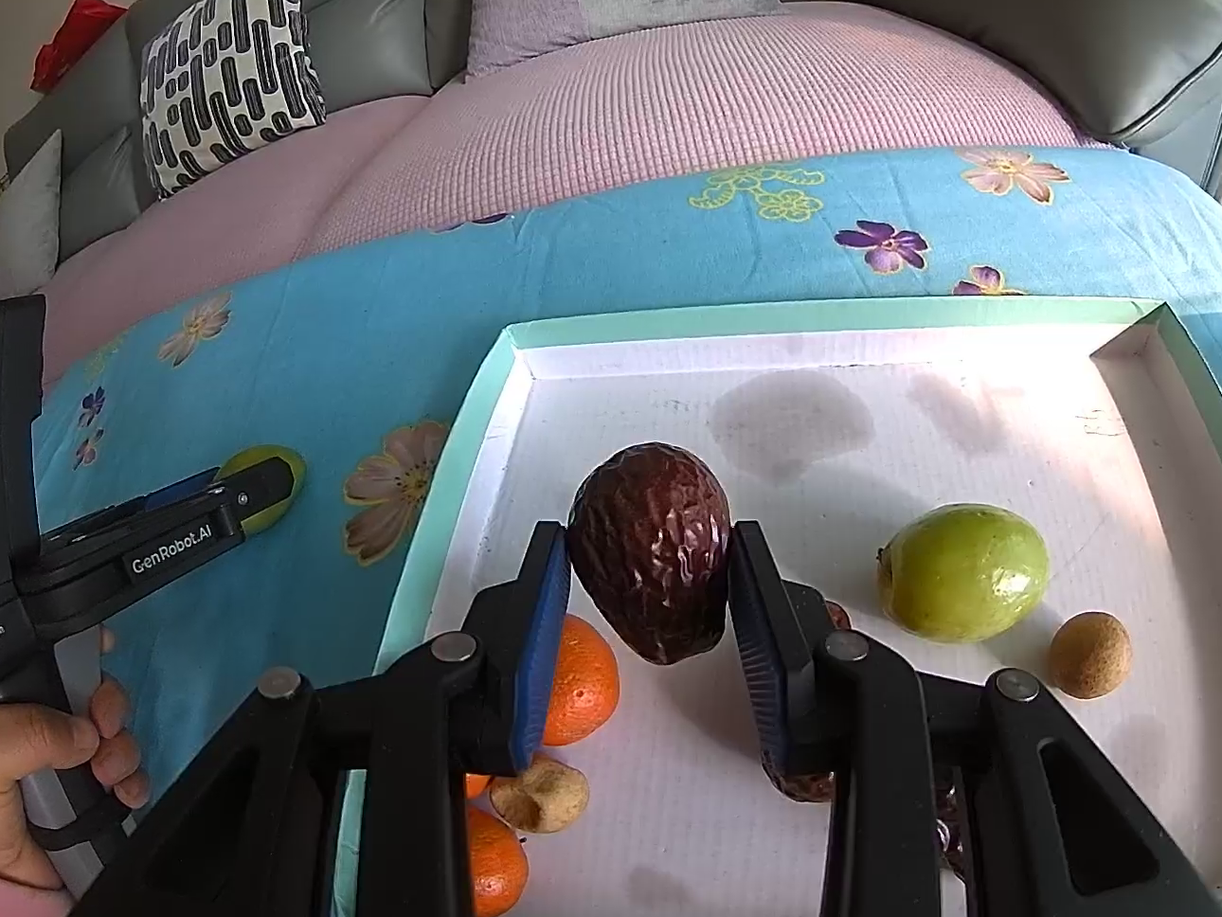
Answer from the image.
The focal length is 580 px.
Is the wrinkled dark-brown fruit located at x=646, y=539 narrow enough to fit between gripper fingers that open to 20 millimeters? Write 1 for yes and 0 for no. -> 0
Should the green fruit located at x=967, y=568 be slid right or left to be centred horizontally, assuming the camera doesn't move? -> Left
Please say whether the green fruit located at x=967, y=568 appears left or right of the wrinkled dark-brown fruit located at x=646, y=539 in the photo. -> Right
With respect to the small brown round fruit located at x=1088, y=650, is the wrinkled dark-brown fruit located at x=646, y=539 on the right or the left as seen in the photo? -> Left
